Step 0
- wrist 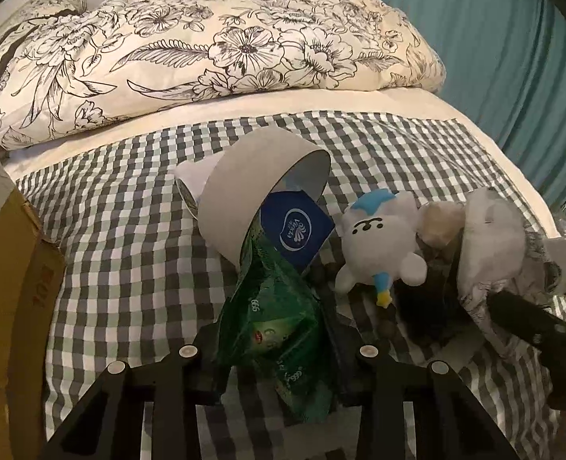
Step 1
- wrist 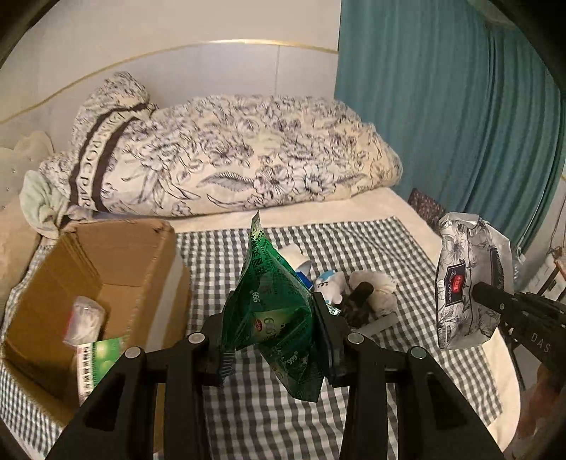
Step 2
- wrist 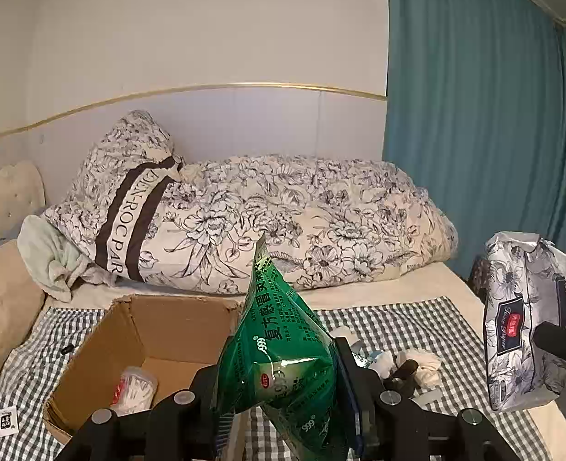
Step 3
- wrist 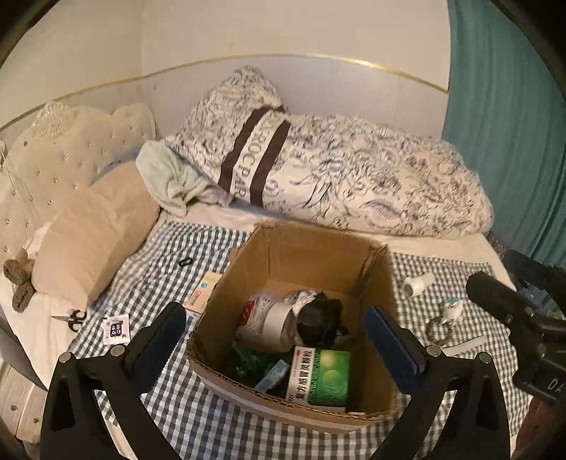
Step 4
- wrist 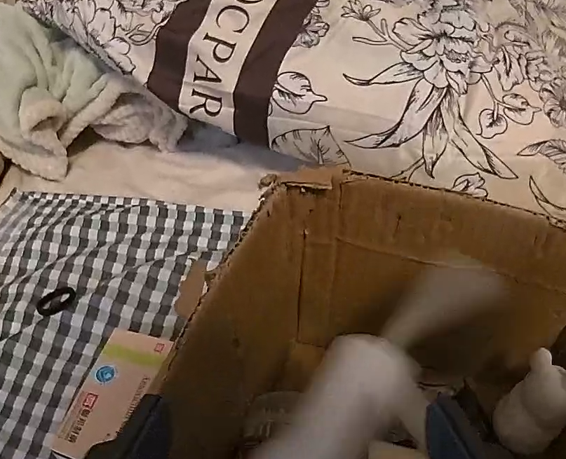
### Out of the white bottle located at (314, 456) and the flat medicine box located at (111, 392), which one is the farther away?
the flat medicine box

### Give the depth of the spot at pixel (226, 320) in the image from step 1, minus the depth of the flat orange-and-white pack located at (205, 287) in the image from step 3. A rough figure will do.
-329 mm

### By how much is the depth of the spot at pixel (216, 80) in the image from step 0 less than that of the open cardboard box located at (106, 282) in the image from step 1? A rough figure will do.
58 mm

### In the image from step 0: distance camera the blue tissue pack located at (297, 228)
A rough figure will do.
approximately 142 mm

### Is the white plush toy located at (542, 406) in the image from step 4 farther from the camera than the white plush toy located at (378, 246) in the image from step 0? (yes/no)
yes

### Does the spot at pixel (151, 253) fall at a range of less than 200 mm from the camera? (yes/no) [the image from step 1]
no

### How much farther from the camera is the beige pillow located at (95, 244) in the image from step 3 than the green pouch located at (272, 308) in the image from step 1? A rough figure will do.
294 mm

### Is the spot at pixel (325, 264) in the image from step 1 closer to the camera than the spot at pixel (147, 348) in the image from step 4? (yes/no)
no

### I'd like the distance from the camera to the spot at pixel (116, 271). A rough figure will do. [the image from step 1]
approximately 315 mm

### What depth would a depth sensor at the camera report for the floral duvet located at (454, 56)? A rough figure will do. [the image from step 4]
approximately 412 mm

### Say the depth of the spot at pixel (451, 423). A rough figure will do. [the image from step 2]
approximately 57 mm

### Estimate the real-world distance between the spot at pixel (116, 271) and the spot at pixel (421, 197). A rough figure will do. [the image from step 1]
approximately 2065 mm

